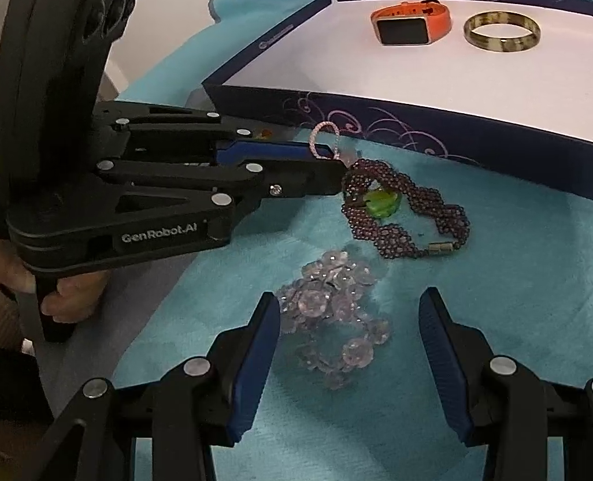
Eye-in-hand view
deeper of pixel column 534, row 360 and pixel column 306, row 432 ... pixel column 306, row 432
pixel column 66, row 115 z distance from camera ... 9.9 cm
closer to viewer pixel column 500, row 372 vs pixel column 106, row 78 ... pixel column 500, row 372
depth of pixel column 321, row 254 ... 15.9 cm
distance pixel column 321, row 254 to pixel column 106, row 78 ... 147.3 cm
